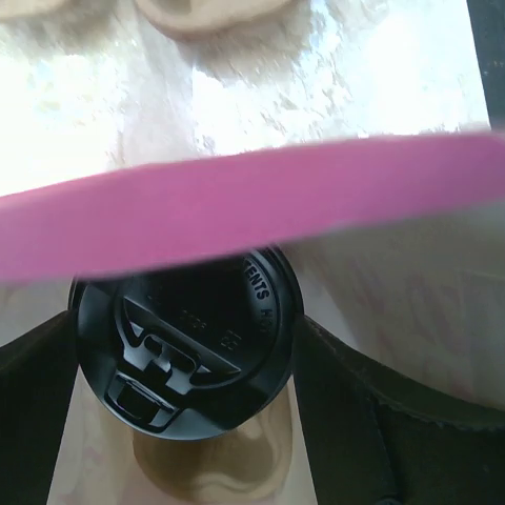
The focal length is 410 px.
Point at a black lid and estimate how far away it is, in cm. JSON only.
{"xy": [185, 347], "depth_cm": 14.1}
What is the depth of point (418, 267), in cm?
27.4
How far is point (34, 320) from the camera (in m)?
0.321
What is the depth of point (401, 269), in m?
0.277
